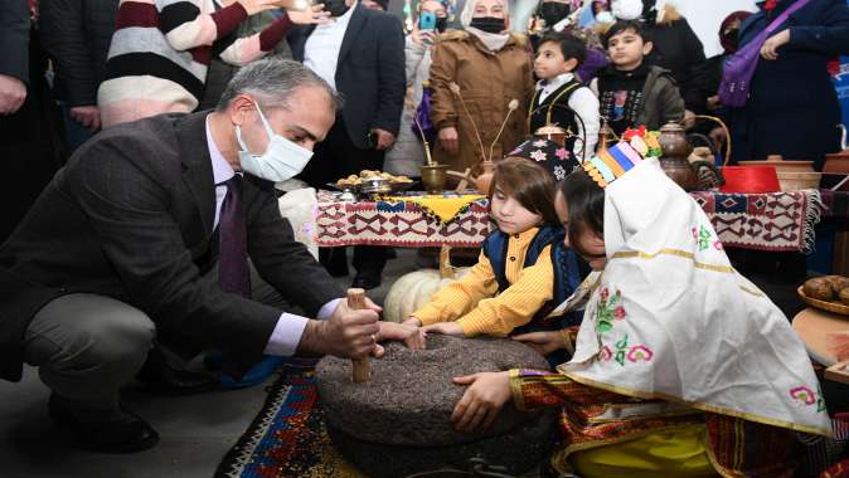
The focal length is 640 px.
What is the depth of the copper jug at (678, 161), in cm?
353.2
